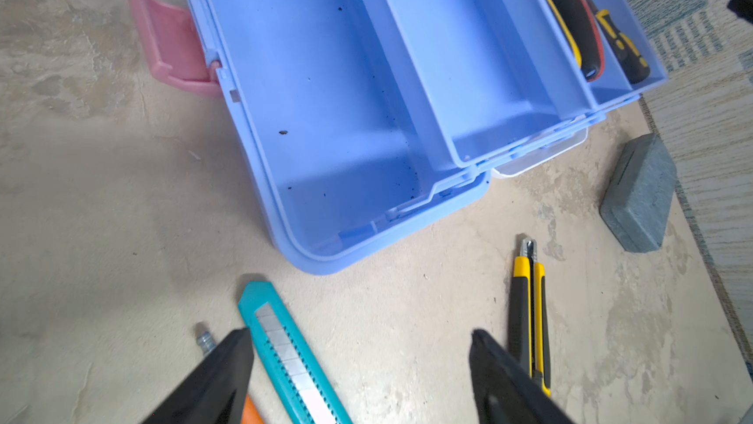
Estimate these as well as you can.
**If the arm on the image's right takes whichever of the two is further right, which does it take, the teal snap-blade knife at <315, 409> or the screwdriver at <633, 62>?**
the screwdriver

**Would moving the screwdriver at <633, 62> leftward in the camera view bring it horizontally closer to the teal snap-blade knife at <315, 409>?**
yes

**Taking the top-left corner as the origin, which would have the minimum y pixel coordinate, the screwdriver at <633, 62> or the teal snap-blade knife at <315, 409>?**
the screwdriver

